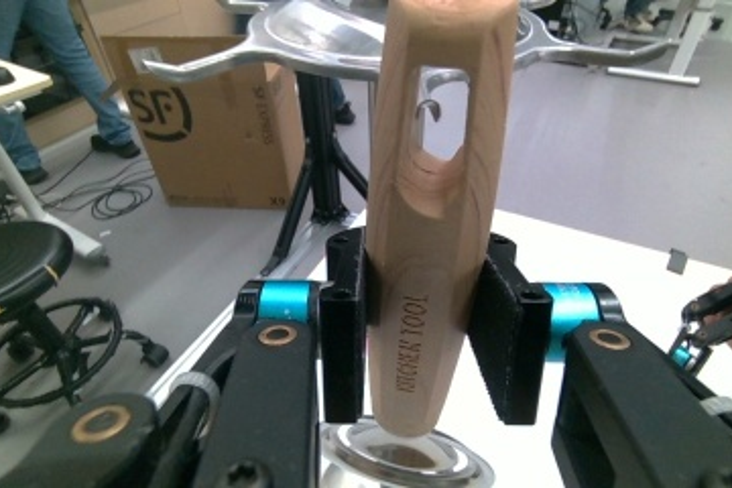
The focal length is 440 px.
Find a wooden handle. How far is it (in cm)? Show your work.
Position in the image: (432, 194)
Edge pixels: (369, 207), (488, 222)
Apparent size = √((488 - 369)² + (222 - 207)²) = 120 px
Physical size ≈ 2.3 cm
Distance = focal length · physical size / apparent size = 440 · 2.3 / 120 = 8.4 cm
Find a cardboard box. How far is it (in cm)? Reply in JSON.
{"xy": [220, 123], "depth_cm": 152.3}
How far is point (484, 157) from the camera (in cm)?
7.7
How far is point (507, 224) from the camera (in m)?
0.68
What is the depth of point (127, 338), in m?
1.18
